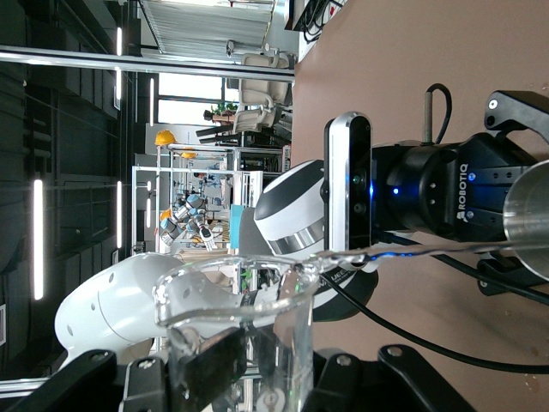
Which is closer: the spot at 473,156, the spot at 323,69?
the spot at 473,156
Locate any cup with one point.
244,317
Which object lies further away from the lens, the spot at 467,55 or the spot at 390,296?
the spot at 390,296
